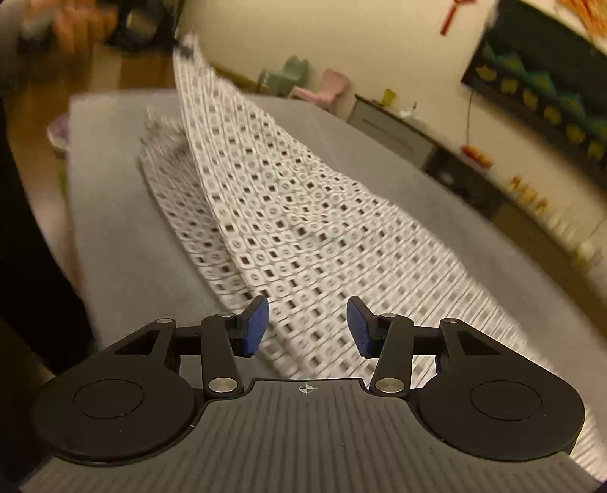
Q1. Give me the range from the camera to the spot at pixel (447, 183).
A1. The depth is 5.0 feet.

Q2. I want the one farther from the camera, the spot at pixel (323, 94) or the spot at pixel (502, 122).
A2. The spot at pixel (323, 94) is further.

Q3. Guess how far the spot at pixel (519, 126) is from the lens.
A3. Depth: 4.0 feet.

Q4. I want to know how far the spot at pixel (332, 90) is from the camera.
A4. About 6.7 feet.

Q5. Does the gap between the lens and the spot at pixel (329, 5) exceed 9 feet?
A5. no

